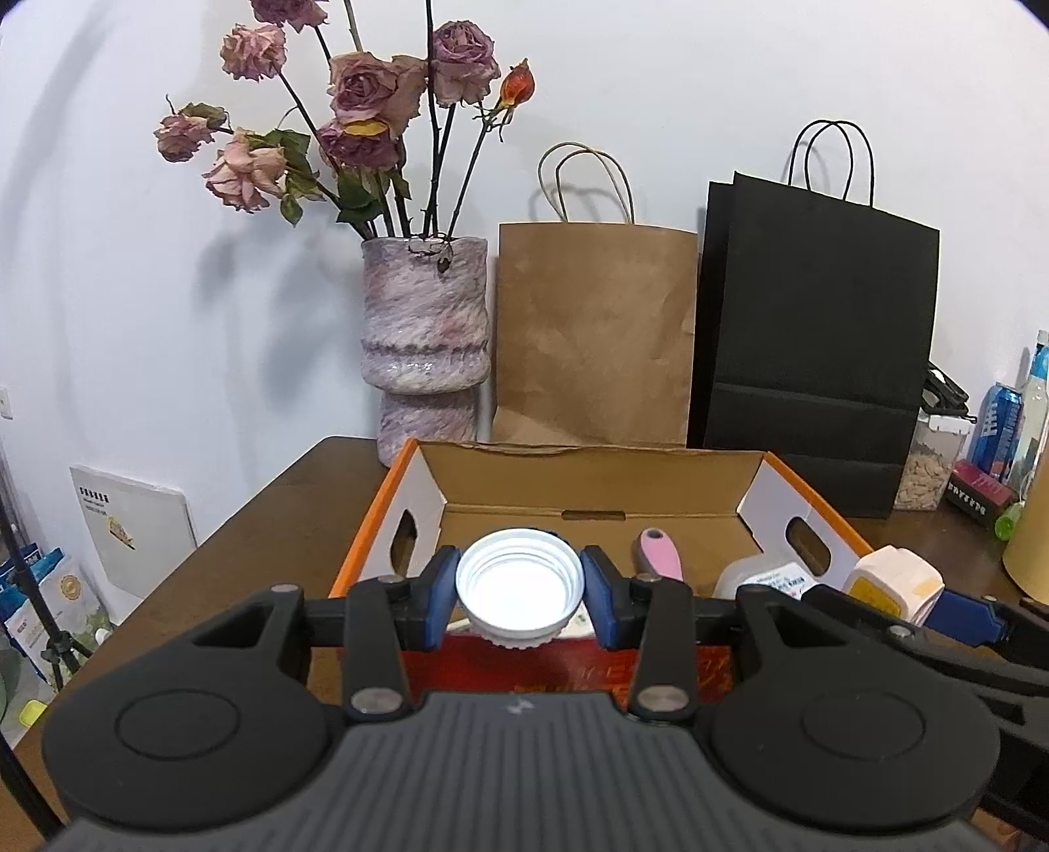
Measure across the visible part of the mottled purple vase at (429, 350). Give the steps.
Actual size ≈ 12.4 cm
Edge pixels: (363, 351), (487, 350)
Size in pixels = √((487 - 363)² + (351 - 350)²) = 124 px
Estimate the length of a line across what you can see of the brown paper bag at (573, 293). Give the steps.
Actual size ≈ 20.7 cm
Edge pixels: (496, 290), (695, 300)
Size in pixels = √((695 - 496)² + (300 - 290)²) = 199 px
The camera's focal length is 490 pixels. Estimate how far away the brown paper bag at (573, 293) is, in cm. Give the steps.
Depth = focal length · actual size / size in pixels = 490 · 20.7 / 199 = 51.0 cm
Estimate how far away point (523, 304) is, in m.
0.50
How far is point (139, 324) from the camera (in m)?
0.61
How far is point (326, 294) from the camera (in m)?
0.57
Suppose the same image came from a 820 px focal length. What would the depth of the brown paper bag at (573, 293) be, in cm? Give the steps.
Depth = focal length · actual size / size in pixels = 820 · 20.7 / 199 = 85.3 cm
